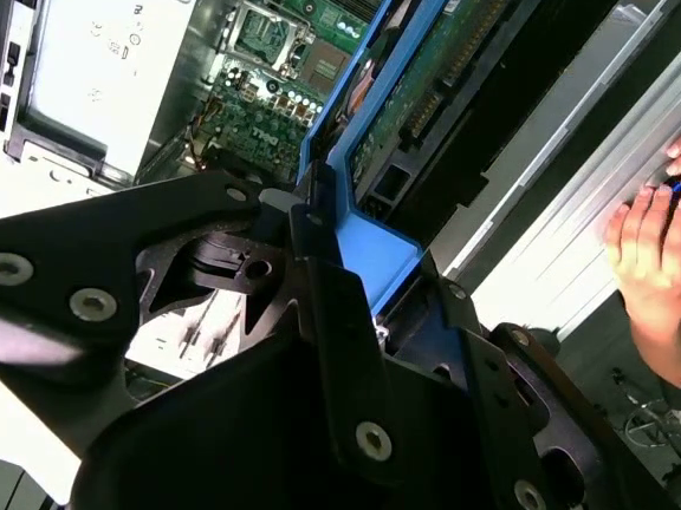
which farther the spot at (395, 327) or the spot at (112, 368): The spot at (395, 327)
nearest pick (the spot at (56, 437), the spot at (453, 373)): The spot at (56, 437)
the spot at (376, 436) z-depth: 69 millimeters
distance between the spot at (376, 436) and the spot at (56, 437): 44 millimeters
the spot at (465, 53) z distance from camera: 115 millimeters
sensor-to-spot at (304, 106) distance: 436 millimeters
